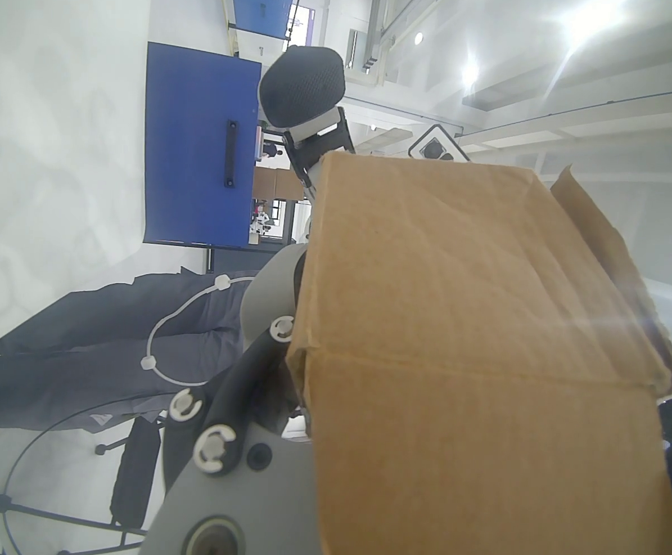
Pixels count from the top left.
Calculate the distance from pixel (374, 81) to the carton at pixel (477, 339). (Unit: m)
6.49 m
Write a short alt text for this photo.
A sideways view of a brown cardboard box held close to the camera, with grey robot parts beside it in a bright indoor space.
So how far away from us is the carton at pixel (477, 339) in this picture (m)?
0.06 m
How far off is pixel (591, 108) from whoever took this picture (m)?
3.36 m
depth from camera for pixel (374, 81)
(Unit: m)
5.19 m
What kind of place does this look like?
A bright indoor workspace or lab
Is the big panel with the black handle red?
No, that panel is blue.
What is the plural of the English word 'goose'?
Geese
